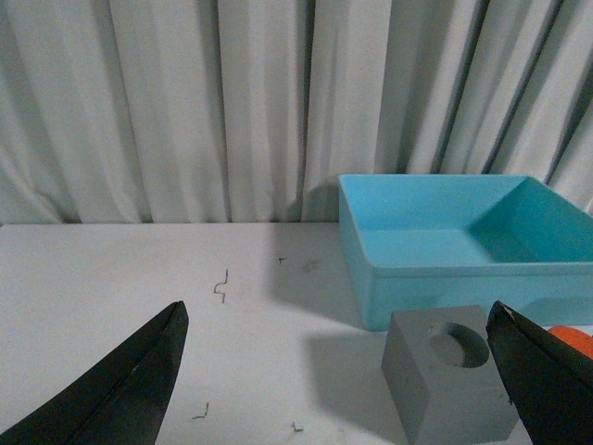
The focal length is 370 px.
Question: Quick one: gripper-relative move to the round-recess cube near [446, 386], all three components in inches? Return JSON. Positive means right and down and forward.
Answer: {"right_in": 4.1, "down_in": 6.8, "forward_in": 4.1}

